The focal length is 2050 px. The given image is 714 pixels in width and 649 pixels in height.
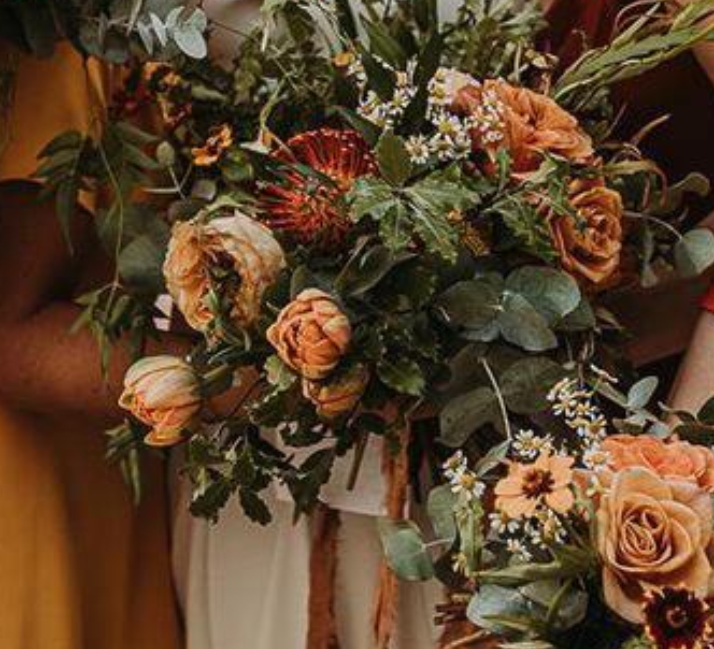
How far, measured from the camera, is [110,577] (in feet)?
8.78

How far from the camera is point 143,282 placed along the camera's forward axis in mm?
2199

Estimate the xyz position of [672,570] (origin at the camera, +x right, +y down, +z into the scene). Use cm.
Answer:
(26, 20, 170)

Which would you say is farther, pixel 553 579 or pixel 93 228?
pixel 93 228

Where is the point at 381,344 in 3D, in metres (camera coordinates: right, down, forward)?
(0.02, 0.02, 1.97)

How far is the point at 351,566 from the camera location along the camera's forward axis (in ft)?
8.41

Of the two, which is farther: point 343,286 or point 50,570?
point 50,570

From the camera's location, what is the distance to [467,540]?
1818 millimetres

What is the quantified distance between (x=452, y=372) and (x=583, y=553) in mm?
344

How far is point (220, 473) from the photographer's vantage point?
7.18 feet

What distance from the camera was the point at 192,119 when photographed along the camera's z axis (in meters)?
2.28

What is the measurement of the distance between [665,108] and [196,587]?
876 millimetres

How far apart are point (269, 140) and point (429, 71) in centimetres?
18

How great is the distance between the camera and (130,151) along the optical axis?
2.23 metres

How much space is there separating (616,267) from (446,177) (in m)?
0.22

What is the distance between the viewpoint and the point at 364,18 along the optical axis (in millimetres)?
2169

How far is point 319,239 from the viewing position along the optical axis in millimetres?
1995

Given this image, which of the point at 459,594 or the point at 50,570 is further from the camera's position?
the point at 50,570

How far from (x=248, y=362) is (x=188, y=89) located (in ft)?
1.17

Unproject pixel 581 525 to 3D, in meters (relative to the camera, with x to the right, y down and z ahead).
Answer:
(0.20, 0.18, 1.79)

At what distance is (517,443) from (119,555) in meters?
0.95
